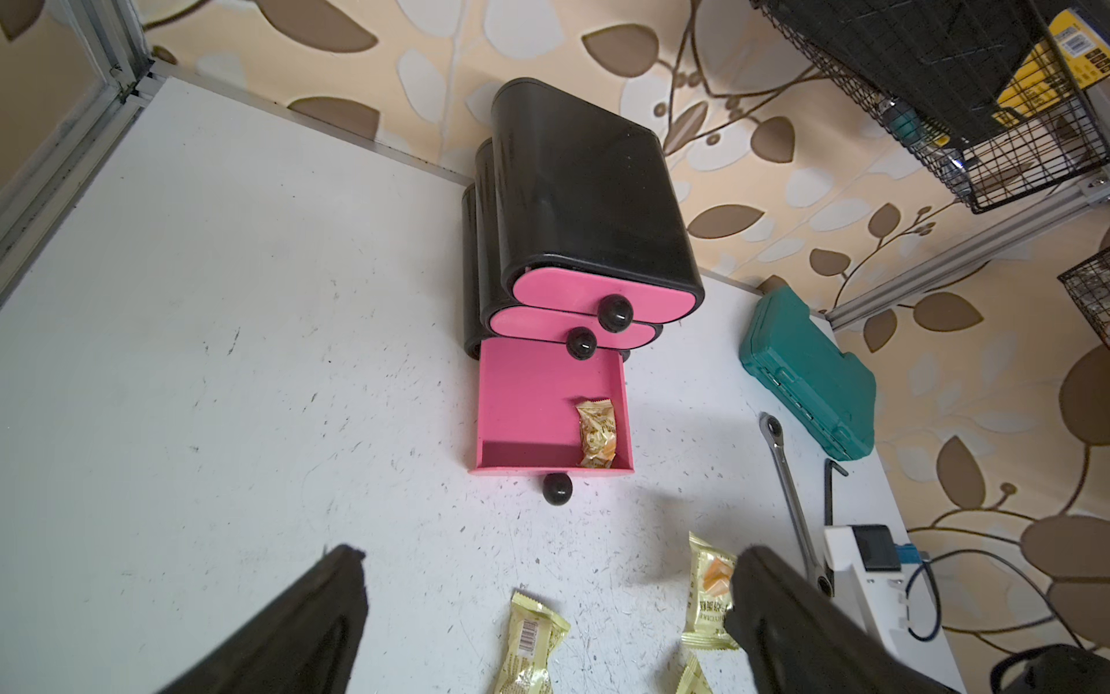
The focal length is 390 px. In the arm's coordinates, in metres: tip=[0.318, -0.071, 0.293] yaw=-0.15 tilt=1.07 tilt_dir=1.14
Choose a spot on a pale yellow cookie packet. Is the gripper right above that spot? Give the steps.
Pale yellow cookie packet: at (711, 562)
Where the gripper would land: (396, 584)
Error right in the image ≈ 0.262 m
Error up in the image ≈ 0.016 m
Image right, in the arm's axes = (cos(yaw), sin(yaw)) = (cos(-0.15), sin(-0.15)) = (0.989, -0.149)
Image up, in the arm's axes = (-sin(yaw), cos(yaw)) = (0.149, 0.989)
Move = error right · image right + error up · image up = 0.262 · (0.989, -0.149) + 0.016 · (0.149, 0.989) = (0.262, -0.023) m
Target = tip + move = (0.318, -0.071) + (0.262, -0.023) = (0.580, -0.094) m
Length of the move = √(0.262² + (-0.023)²) = 0.263 m
Lined up (within 0.02 m)? 0.263 ≥ 0.02, so no
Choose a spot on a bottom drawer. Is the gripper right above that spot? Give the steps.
Bottom drawer: at (533, 381)
Where the gripper would land: (396, 584)
Error right in the image ≈ 0.109 m
Error up in the image ≈ 0.184 m
Image right, in the arm's axes = (cos(yaw), sin(yaw)) = (cos(-0.15), sin(-0.15)) = (0.989, -0.149)
Image up, in the arm's axes = (-sin(yaw), cos(yaw)) = (0.149, 0.989)
Move = error right · image right + error up · image up = 0.109 · (0.989, -0.149) + 0.184 · (0.149, 0.989) = (0.135, 0.166) m
Target = tip + move = (0.318, -0.071) + (0.135, 0.166) = (0.453, 0.095) m
Length of the move = √(0.135² + 0.166²) = 0.214 m
Lined up (within 0.02 m)? 0.214 ≥ 0.02, so no
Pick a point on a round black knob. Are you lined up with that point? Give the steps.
Round black knob: at (614, 309)
Where the gripper would land: (396, 584)
Error right in the image ≈ 0.118 m
Error up in the image ≈ 0.187 m
Image right, in the arm's axes = (cos(yaw), sin(yaw)) = (cos(-0.15), sin(-0.15)) = (0.989, -0.149)
Image up, in the arm's axes = (-sin(yaw), cos(yaw)) = (0.149, 0.989)
Move = error right · image right + error up · image up = 0.118 · (0.989, -0.149) + 0.187 · (0.149, 0.989) = (0.145, 0.167) m
Target = tip + move = (0.318, -0.071) + (0.145, 0.167) = (0.463, 0.096) m
Length of the move = √(0.145² + 0.167²) = 0.221 m
Lined up (within 0.02 m)? 0.221 ≥ 0.02, so no
